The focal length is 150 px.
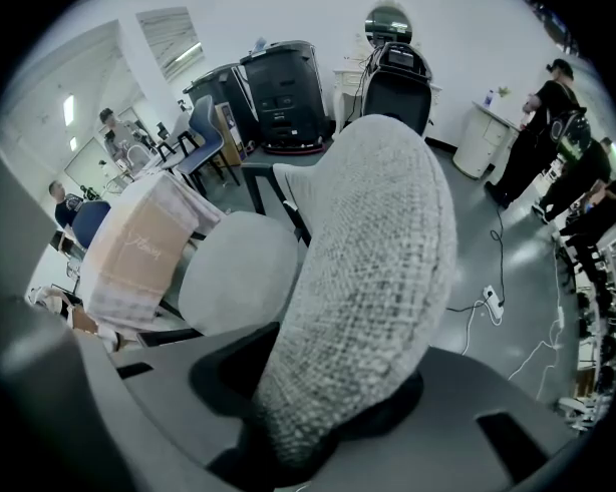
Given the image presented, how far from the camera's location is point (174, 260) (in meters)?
0.550

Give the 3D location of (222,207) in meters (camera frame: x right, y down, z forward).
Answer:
(-0.761, -0.345, 1.230)

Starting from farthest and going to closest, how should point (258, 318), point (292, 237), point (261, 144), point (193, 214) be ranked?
point (261, 144), point (193, 214), point (292, 237), point (258, 318)

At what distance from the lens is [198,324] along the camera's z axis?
0.353m

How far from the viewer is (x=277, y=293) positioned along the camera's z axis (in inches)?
15.16

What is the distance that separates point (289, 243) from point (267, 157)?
1473 mm

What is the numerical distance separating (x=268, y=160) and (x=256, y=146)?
0.464 m

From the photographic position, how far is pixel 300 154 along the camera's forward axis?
1.434 meters

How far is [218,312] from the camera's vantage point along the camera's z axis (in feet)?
1.205

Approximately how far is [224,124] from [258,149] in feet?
1.749

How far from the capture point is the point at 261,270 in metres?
0.418

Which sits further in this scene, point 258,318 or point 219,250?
point 219,250

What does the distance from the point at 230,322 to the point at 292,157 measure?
154.2 cm

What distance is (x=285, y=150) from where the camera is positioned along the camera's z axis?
1410 millimetres

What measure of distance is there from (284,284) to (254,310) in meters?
0.106

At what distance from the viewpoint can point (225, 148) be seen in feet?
4.424

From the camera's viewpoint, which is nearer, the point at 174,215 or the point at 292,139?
the point at 174,215

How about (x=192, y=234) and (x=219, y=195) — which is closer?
(x=192, y=234)

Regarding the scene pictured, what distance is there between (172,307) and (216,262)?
49.9cm

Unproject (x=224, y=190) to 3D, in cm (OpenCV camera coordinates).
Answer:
(-82.2, -55.0, 134.5)

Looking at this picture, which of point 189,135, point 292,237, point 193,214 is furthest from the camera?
point 189,135

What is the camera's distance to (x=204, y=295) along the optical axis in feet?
1.296

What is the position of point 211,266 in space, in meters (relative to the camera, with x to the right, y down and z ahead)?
(-0.314, 0.063, 0.441)
